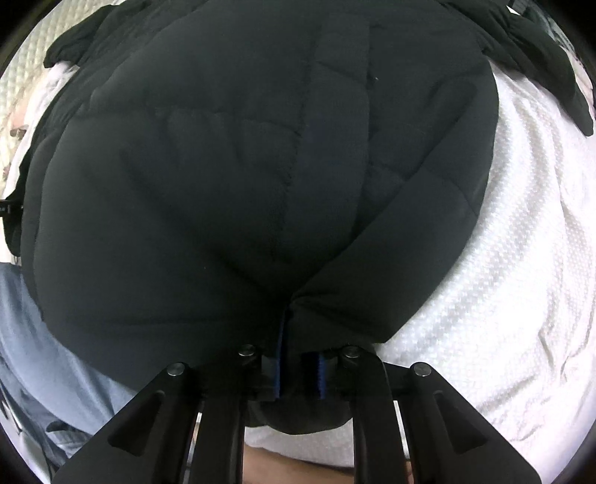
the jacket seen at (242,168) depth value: 123 mm
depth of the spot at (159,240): 128 mm
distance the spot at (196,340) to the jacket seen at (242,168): 107 mm
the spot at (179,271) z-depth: 127 mm
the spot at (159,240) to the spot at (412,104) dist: 186 mm
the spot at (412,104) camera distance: 112 mm
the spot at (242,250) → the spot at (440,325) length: 132 mm
